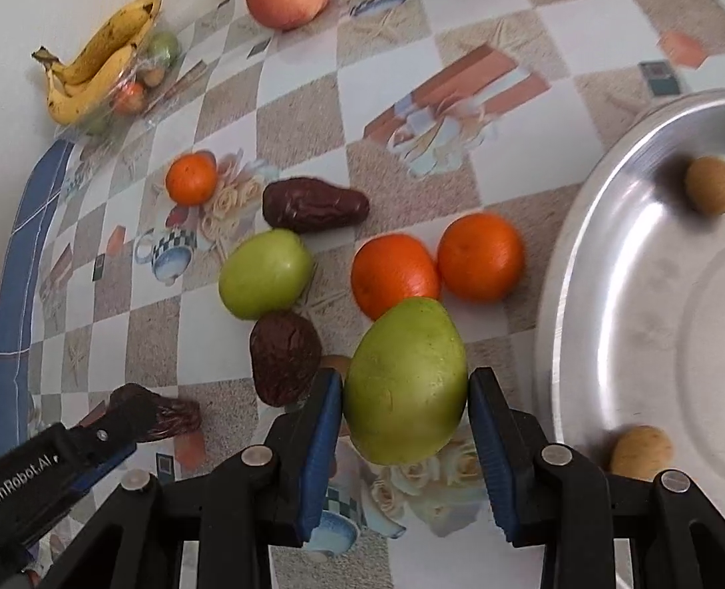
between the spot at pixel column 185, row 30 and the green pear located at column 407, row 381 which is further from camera spot at pixel column 185, row 30
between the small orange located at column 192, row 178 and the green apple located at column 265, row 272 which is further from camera small orange
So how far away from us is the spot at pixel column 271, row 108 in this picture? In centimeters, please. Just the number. 26.2
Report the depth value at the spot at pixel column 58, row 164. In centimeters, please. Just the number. 49.7
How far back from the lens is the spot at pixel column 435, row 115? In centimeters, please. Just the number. 20.3
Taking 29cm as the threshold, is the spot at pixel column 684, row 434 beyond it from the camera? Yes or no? No.
